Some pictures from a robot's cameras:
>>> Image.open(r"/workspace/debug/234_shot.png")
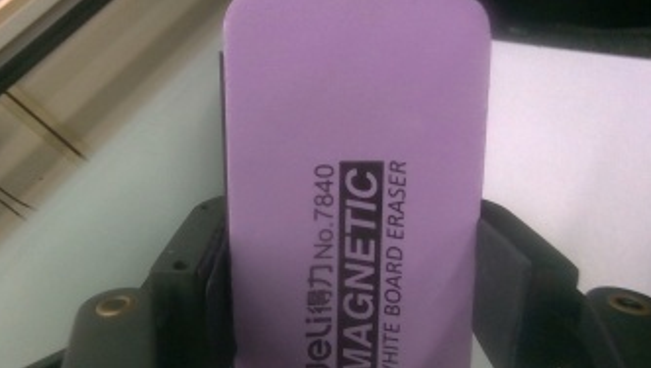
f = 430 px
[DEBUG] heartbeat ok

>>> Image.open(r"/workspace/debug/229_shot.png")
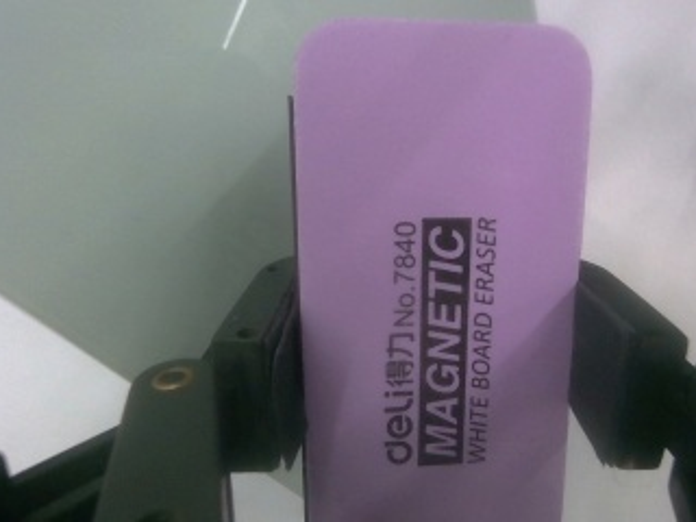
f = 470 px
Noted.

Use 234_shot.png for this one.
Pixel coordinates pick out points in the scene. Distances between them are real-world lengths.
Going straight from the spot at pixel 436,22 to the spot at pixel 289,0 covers 0.027 meters.
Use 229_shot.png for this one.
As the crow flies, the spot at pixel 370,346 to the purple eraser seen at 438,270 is 0.017 meters.
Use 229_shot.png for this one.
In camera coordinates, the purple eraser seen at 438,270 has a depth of 0.079 meters.
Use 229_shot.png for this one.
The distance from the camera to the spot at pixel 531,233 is 0.079 meters.
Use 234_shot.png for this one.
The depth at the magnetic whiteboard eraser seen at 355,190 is 0.083 meters.
